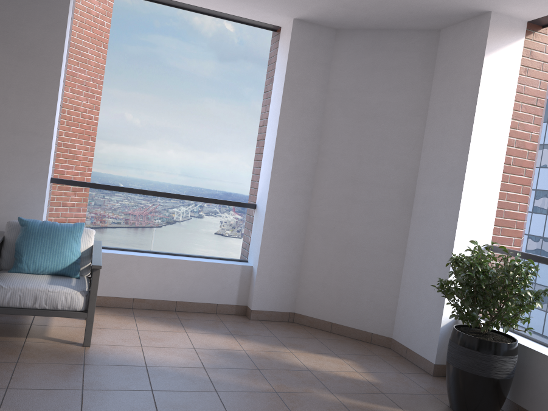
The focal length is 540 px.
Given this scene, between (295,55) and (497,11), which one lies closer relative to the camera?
(497,11)

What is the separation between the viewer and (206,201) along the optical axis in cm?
531

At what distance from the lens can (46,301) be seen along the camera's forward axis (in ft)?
12.2

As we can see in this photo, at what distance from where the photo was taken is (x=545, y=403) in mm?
3451

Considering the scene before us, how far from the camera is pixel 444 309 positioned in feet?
14.1

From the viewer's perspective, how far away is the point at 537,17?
13.7ft

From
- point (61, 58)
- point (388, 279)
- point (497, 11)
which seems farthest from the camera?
point (388, 279)

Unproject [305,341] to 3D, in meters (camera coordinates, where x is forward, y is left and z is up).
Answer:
(4.75, -0.28, -1.20)

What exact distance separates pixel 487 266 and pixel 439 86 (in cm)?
188

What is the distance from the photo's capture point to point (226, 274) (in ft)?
17.2

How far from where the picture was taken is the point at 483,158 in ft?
14.0

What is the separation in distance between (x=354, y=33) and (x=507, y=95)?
5.18 feet

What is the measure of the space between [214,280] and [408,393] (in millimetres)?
2148

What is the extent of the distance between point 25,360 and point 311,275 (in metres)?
2.71

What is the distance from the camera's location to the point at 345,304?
5125 mm

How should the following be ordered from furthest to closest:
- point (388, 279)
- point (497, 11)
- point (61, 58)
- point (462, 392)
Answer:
point (388, 279) → point (61, 58) → point (497, 11) → point (462, 392)

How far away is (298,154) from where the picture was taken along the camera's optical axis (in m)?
5.23

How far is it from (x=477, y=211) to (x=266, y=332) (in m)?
2.10

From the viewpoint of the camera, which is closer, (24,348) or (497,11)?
(24,348)

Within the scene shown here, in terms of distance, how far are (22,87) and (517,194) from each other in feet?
13.6

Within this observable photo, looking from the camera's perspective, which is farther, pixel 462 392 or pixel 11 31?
pixel 11 31

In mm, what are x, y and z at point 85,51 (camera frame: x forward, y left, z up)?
(7210, 2520, 2057)

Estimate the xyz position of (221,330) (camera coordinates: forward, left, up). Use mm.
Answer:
(4707, 462, -1095)
